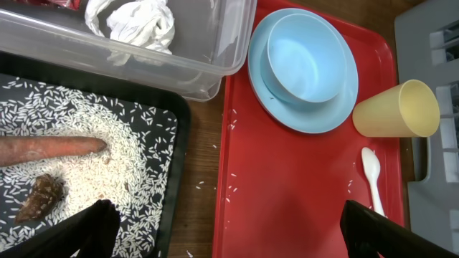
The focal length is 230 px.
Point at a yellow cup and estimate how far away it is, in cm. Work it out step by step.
Position in the image: (399, 114)
Edges: (395, 86), (397, 136)
Apparent span = sqrt((397 - 395)**2 + (136 - 86)**2) = 50 px
Actual span ~ 6.8 cm
Distance = focal length * actual span / apparent span = 230 * 6.8 / 50 = 31.3 cm
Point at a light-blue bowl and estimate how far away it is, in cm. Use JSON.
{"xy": [303, 59], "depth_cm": 35.0}
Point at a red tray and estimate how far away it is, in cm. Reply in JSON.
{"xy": [294, 168], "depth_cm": 31.9}
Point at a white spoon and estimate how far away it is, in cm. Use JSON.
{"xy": [371, 165], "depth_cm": 35.5}
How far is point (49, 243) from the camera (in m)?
0.062
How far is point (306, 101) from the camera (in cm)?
29.8
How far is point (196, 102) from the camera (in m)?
0.292
